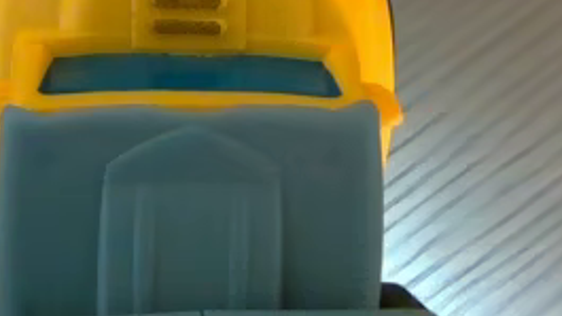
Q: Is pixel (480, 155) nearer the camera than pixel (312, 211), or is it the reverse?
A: pixel (312, 211)
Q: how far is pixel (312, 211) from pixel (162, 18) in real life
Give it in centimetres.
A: 2.8 cm
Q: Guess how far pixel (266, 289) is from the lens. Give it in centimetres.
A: 7.3 cm
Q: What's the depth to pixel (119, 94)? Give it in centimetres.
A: 7.4 cm
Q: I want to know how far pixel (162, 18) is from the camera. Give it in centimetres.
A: 7.8 cm
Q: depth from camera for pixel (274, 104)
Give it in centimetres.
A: 7.4 cm
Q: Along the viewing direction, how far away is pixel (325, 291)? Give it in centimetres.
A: 7.5 cm
